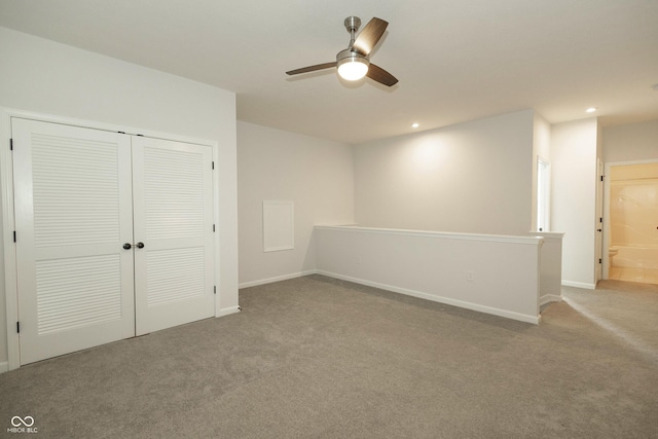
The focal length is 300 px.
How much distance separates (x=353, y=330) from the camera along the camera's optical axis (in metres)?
3.22

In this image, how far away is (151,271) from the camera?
3.19 meters

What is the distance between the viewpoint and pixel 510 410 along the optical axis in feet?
6.32

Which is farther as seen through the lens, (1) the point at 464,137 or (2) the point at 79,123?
(1) the point at 464,137

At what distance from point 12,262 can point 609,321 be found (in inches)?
235

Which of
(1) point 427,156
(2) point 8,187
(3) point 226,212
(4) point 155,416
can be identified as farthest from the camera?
(1) point 427,156

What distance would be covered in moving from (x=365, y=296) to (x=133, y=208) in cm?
317

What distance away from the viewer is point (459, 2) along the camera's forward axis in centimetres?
211

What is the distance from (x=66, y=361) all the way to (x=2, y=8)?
110 inches

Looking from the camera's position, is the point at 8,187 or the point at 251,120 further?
the point at 251,120

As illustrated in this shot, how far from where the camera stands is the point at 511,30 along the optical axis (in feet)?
8.00

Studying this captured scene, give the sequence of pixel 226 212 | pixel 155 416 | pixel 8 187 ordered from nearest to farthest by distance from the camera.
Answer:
pixel 155 416, pixel 8 187, pixel 226 212

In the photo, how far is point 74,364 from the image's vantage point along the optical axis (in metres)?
2.54

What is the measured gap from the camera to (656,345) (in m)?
2.83

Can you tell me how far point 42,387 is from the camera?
222cm

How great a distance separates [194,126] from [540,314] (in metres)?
4.71

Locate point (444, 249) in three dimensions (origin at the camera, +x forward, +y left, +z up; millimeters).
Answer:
(4113, -1588, -409)

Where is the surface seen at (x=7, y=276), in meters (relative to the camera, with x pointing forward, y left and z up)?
(2.45, 2.62, -0.46)

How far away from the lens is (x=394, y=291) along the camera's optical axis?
471 cm

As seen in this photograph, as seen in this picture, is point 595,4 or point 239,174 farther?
point 239,174

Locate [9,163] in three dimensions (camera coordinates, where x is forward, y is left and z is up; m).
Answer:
(2.46, 2.62, 0.46)

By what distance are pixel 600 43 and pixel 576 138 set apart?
116 inches

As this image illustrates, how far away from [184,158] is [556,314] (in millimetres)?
4836
